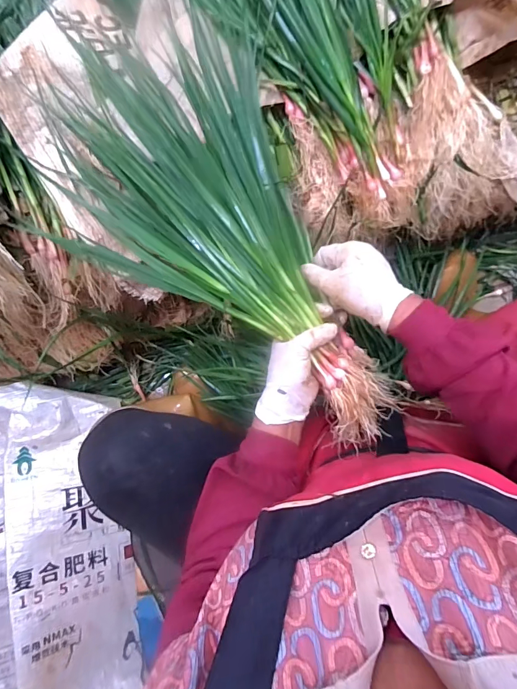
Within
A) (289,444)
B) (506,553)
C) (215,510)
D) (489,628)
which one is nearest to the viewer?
(489,628)

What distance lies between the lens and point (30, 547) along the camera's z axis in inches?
28.19

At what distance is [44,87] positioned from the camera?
1.681 feet

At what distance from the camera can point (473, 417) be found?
372mm

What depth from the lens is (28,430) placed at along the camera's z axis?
2.492ft

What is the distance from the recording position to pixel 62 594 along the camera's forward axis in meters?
0.722

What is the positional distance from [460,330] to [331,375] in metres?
0.138

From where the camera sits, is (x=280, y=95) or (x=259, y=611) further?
(x=280, y=95)

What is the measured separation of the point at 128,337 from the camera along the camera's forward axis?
712mm

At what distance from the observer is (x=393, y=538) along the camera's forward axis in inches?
9.91

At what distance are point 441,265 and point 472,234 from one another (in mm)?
104

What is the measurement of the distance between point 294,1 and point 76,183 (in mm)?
358

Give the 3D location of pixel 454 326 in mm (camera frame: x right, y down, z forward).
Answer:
(196, -18, 388)

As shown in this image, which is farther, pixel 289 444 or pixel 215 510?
pixel 289 444

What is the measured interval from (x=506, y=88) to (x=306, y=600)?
2.365 ft

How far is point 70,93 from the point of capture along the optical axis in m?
0.515

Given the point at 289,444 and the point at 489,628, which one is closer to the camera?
the point at 489,628

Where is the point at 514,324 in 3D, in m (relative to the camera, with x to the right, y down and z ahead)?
(0.317, -0.025, 0.480)

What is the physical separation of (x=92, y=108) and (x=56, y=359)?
39.0 cm

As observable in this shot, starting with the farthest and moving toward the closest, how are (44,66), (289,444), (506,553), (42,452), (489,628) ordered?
(42,452) → (44,66) → (289,444) → (506,553) → (489,628)

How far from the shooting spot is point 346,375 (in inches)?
16.89

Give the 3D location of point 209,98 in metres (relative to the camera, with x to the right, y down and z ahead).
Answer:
(-0.060, -0.301, 0.475)

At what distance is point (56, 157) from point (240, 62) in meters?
0.274
